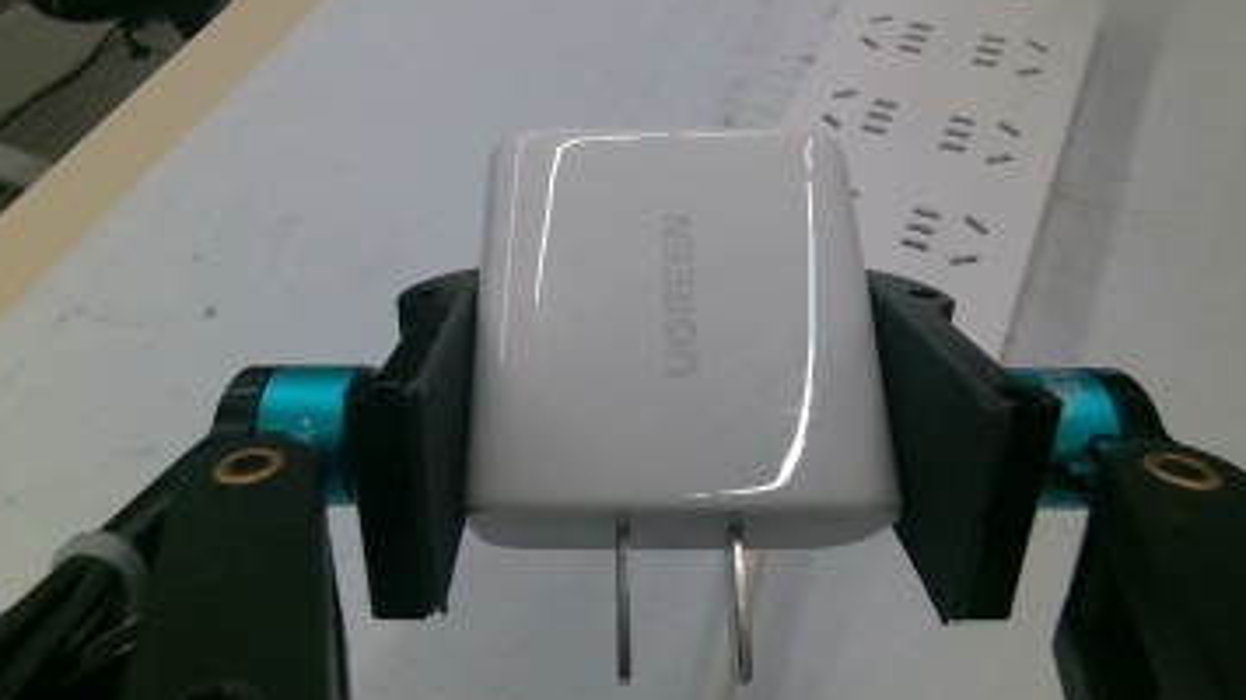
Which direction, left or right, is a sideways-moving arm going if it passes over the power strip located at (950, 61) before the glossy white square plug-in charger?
left
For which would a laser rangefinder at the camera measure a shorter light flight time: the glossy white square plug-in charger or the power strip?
the glossy white square plug-in charger
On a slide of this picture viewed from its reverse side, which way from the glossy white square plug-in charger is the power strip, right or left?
left
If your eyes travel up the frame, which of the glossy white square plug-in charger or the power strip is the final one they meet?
the power strip
